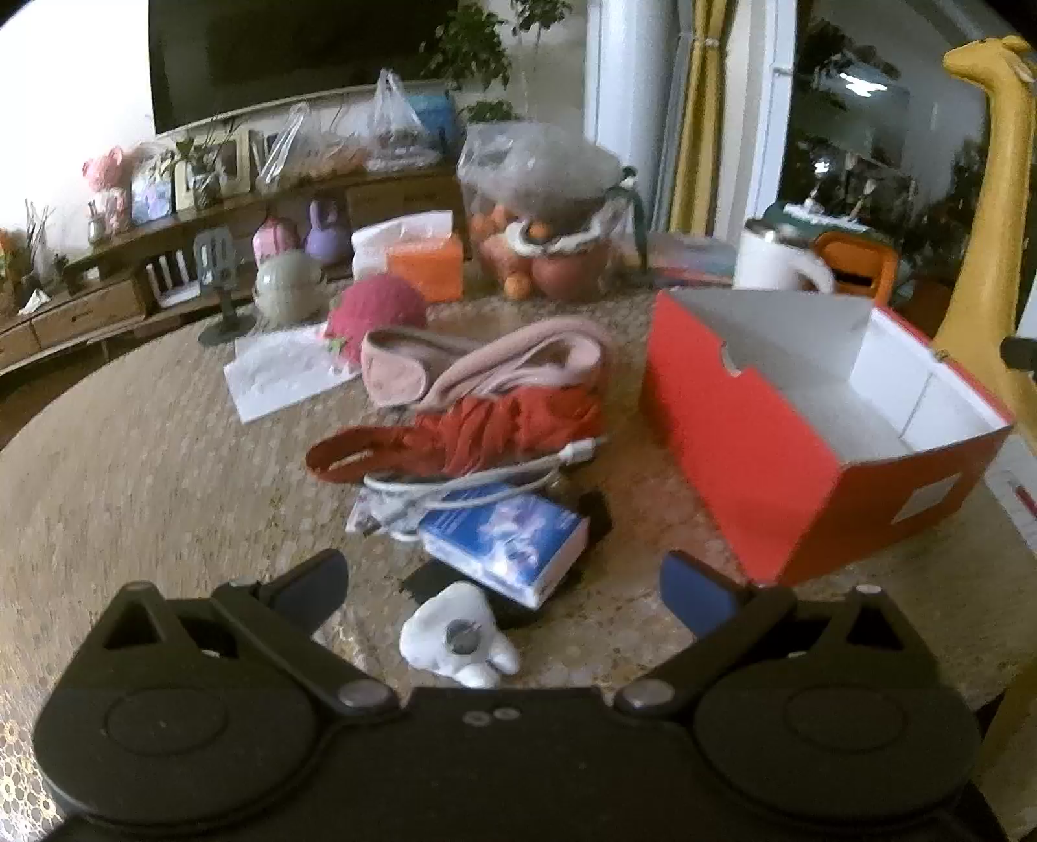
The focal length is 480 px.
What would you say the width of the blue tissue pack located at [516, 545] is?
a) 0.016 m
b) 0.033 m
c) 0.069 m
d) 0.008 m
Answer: c
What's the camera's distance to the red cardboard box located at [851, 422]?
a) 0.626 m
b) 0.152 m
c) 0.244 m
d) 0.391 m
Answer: d
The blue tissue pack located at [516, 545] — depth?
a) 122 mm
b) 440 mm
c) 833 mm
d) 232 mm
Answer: d
